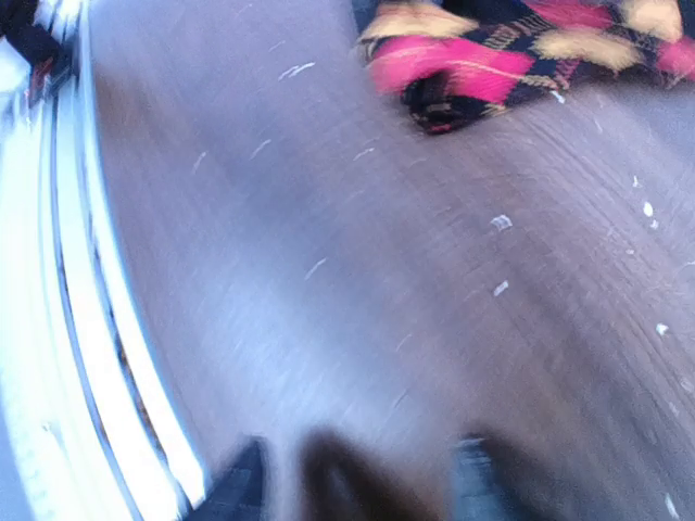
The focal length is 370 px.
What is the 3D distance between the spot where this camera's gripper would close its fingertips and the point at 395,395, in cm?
2.5

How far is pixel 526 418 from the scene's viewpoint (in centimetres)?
10.0

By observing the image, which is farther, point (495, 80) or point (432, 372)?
point (495, 80)

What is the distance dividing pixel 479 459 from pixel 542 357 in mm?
38

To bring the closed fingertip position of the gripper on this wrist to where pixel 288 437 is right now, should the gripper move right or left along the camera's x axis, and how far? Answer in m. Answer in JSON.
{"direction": "left", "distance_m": 0.023}

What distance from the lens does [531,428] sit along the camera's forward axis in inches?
3.89

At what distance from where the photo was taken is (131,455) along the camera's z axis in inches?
4.51

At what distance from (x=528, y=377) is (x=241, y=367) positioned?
9.7 centimetres

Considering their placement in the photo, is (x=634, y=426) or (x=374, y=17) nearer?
(x=634, y=426)

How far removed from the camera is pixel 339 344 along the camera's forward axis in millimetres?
120

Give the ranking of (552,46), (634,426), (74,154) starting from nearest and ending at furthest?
1. (634,426)
2. (552,46)
3. (74,154)

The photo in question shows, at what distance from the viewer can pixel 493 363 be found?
0.109 metres

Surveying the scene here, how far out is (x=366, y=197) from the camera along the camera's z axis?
13.8cm

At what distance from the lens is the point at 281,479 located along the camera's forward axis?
10.6 cm

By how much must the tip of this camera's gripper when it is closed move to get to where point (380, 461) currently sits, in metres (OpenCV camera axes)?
(0.007, 0.009, 0.011)

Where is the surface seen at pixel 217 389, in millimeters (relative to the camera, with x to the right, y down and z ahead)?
(-48, 47, 121)

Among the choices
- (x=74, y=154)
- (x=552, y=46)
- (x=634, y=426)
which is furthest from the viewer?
(x=74, y=154)

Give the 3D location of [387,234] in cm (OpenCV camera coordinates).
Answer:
(1.2, -0.8, 13.1)

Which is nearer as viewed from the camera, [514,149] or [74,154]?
[514,149]

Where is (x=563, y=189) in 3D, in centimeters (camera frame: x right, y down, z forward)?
(8.2, -2.7, 12.6)

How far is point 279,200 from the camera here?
0.144 metres

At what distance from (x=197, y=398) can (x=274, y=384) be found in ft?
0.104

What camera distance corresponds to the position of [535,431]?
0.098m

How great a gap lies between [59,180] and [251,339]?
0.602 ft

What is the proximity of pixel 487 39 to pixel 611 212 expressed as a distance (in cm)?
9.2

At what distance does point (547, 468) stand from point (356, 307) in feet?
0.277

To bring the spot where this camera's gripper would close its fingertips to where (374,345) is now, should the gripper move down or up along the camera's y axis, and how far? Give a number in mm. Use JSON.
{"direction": "up", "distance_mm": 26}
